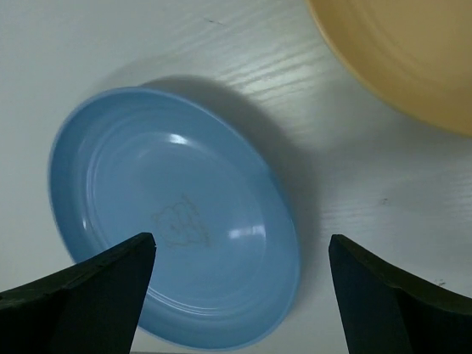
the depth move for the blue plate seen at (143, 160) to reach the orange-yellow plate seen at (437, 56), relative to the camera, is closer
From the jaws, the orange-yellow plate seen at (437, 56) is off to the right as seen in the photo.
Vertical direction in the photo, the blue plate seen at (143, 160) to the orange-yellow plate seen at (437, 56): up.
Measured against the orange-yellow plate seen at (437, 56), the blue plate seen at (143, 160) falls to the left in the image.
